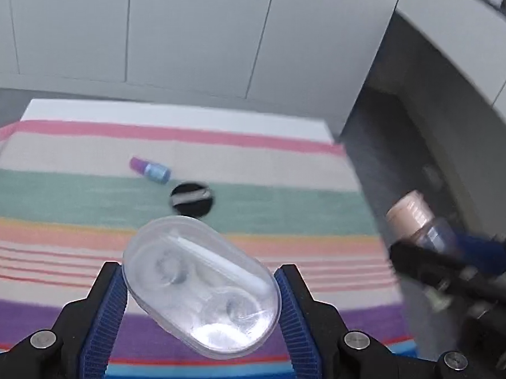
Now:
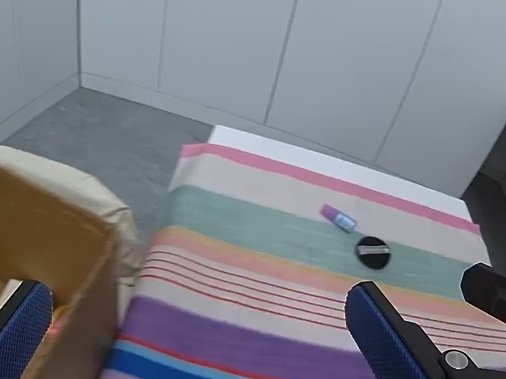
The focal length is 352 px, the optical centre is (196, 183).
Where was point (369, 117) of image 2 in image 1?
[230, 54]
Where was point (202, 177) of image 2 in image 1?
[10, 158]
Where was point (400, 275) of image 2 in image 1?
[227, 219]
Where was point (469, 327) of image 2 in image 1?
[325, 264]
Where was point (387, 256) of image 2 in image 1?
[209, 200]
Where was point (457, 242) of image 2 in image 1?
[307, 169]
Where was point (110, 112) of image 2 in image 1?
out of view
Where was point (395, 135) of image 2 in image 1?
[262, 67]
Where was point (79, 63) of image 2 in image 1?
out of view
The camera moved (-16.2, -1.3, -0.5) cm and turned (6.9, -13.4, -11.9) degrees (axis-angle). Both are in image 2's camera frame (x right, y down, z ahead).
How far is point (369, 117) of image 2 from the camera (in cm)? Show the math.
Same point in image 1: (230, 54)
Lens distortion: too large to triangulate
Estimated depth: about 116.9 cm
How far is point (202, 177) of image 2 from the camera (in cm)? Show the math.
Same point in image 1: (10, 158)
Lens distortion: too large to triangulate
Estimated depth: about 52.5 cm
